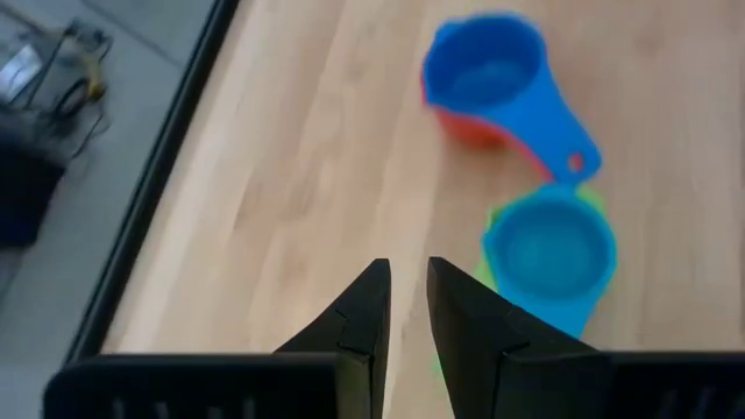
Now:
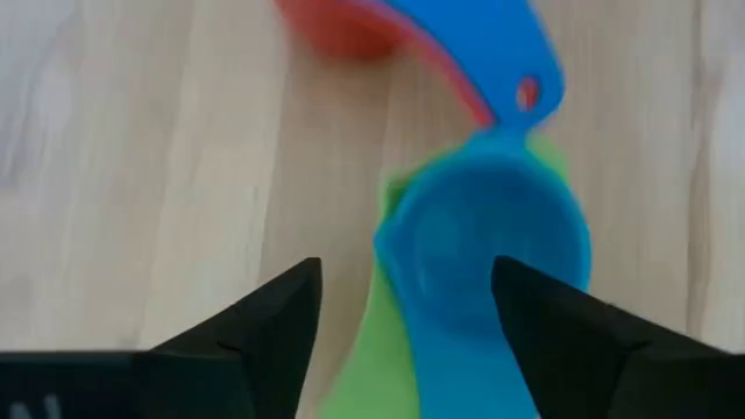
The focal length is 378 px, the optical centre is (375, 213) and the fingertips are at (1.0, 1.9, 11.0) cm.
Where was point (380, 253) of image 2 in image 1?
[483, 249]
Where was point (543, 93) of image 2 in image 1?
[586, 161]
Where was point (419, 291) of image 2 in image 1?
[510, 271]
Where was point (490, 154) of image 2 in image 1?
[551, 196]
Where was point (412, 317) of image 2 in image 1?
[503, 283]
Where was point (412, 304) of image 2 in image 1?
[504, 277]
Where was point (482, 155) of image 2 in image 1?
[546, 197]
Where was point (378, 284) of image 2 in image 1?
[484, 266]
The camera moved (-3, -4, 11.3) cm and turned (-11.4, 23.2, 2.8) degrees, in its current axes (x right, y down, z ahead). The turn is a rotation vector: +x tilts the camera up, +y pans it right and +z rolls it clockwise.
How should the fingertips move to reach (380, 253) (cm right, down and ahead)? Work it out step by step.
In image 1: (483, 249)
Lens distortion: small
Corrected for the turn = (483, 249) rotated by (11.4, -23.2, -2.8) degrees = (326, 171)
Parallax in y = 171 - 253 = -82 px
Pixels from centre = 171 - 213 = -42 px
Depth = (focal length * move down - pixels from centre * move ahead) / parallax = (378 * (-4) - (-42) * 11.3) / (-82) = (-1512 - (-474.6)) / (-82) = -1037.4 / (-82) = 12.7 cm
Right of the camera = (x - centre x) * depth / focal length = (380 - 375) * 12.7 / 378 = 0.2 cm
Down from the camera = (y - centre y) * depth / focal length = (253 - 213) * 12.7 / 378 = 1.3 cm
Offset = (right, down, depth) - fingertips = (0.2, 1.3, 12.7) - (1.0, 1.9, 11.0) = (-0.8, -0.6, 1.7) cm
Between the fingers? no
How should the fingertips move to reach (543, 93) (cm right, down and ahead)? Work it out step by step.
In image 1: (586, 161)
Lens distortion: small
Corrected for the turn = (586, 161) rotated by (11.4, -23.2, -2.8) degrees = (415, 86)
Parallax in x = 415 - 543 = -128 px
Pixels from centre = 415 - 375 = 40 px
Depth = (focal length * move right - pixels from centre * move ahead) / parallax = (378 * (-3) - 40 * 11.3) / (-128) = (-1134 - 452) / (-128) = -1586 / (-128) = 12.4 cm
Right of the camera = (x - centre x) * depth / focal length = (543 - 375) * 12.4 / 378 = 5.5 cm
Down from the camera = (y - centre y) * depth / focal length = (93 - 213) * 12.4 / 378 = -3.9 cm
Offset = (right, down, depth) - fingertips = (5.5, -3.9, 12.4) - (1.0, 1.9, 11.0) = (4.5, -5.8, 1.4) cm
Between the fingers? no
